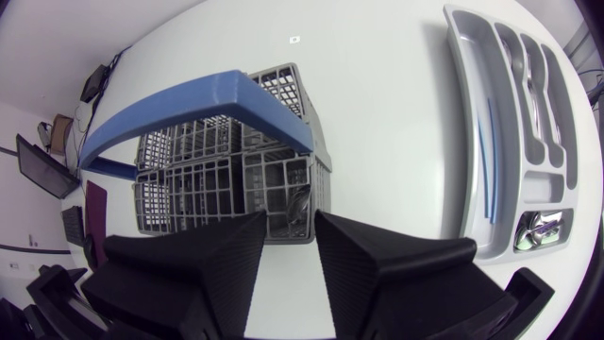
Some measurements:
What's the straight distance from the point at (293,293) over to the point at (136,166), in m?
The distance is about 0.261 m.
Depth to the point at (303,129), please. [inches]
I'd say 5.5 in.
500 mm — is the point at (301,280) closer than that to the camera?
Yes
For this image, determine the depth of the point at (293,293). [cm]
It's 25.1 cm away.
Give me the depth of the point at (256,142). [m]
Approximately 0.170 m.
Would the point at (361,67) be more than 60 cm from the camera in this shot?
No
